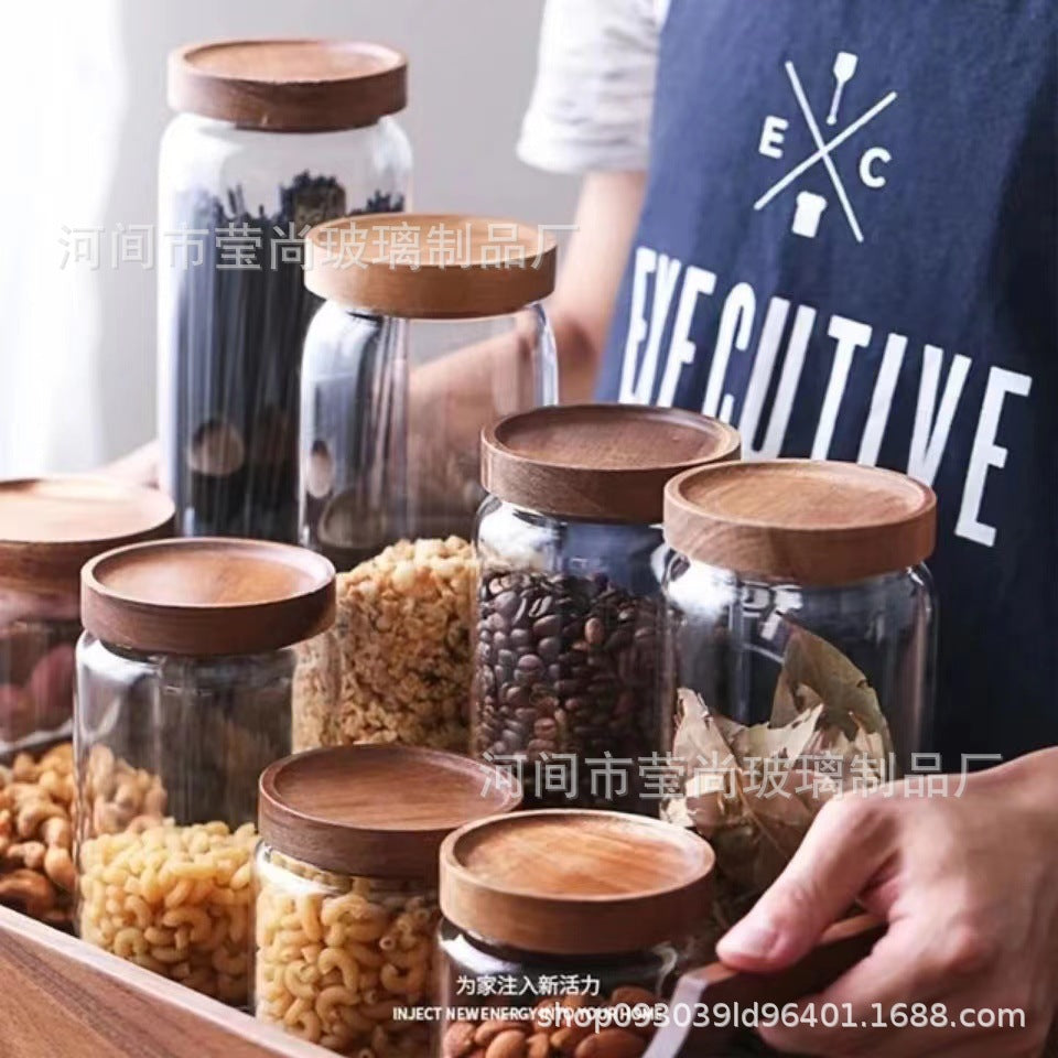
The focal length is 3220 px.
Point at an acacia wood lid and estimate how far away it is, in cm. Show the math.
Location: (575, 882)
Opposite edges: (441, 880), (710, 884)
Apparent size = √((710 − 441)² + (884 − 880)²) = 269 px
Physical size ≈ 9.3 cm
Depth = focal length × physical size ÷ apparent size = 3220 × 9.3 ÷ 269 = 111.3 cm
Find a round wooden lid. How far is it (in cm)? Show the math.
Location: (801, 519)
Opposite edges: (665, 513), (936, 526)
Apparent size = √((936 − 665)² + (526 − 513)²) = 271 px
Physical size ≈ 9.8 cm
Depth = focal length × physical size ÷ apparent size = 3220 × 9.8 ÷ 271 = 116.4 cm
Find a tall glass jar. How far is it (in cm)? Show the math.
Location: (410, 449)
Opposite edges: (379, 740), (436, 219)
Apparent size = √((436 − 379)² + (740 − 219)²) = 524 px
Physical size ≈ 21.7 cm
Depth = focal length × physical size ÷ apparent size = 3220 × 21.7 ÷ 524 = 133.3 cm
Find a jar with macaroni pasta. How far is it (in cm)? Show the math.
Location: (186, 741)
Opposite edges: (153, 969), (216, 539)
Apparent size = √((216 − 153)² + (969 − 539)²) = 435 px
Physical size ≈ 17.0 cm
Depth = focal length × physical size ÷ apparent size = 3220 × 17.0 ÷ 435 = 125.8 cm
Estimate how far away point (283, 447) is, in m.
1.45
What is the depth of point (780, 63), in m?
1.48
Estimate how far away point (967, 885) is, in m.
1.11
